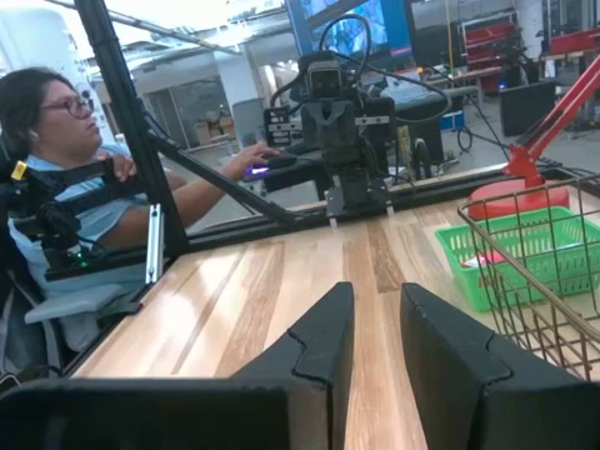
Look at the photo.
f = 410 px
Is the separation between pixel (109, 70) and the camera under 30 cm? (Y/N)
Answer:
N.
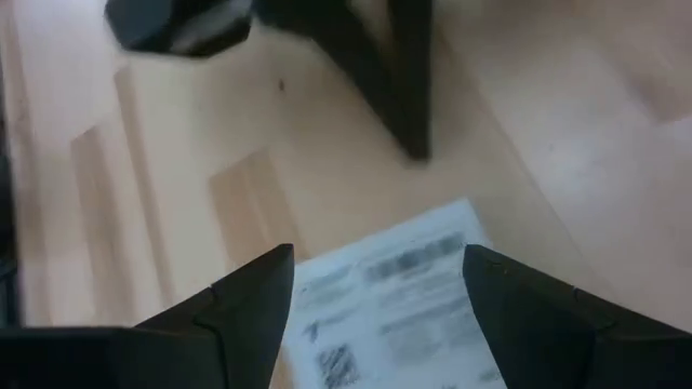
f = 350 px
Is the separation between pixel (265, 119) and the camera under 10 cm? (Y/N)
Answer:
N.
